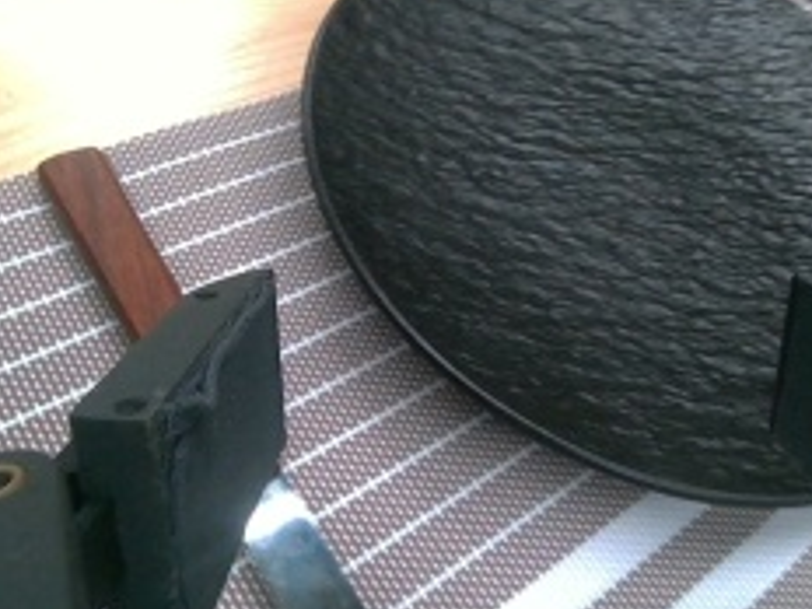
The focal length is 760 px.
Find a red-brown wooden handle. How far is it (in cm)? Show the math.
Location: (78, 176)
Endpoints: (85, 253), (137, 224)
Span in pixels = sqrt((137 - 85)^2 + (253 - 224)^2) = 60 px
True span ≈ 1.3 cm
Distance = focal length * true span / span in pixels = 760 * 1.3 / 60 = 16.5 cm
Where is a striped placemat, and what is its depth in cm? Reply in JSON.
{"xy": [589, 603], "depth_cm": 16.9}
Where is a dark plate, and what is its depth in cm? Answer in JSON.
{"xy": [607, 145], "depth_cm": 23.2}
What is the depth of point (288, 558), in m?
0.154
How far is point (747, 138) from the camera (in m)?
0.249
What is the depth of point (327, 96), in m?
0.197
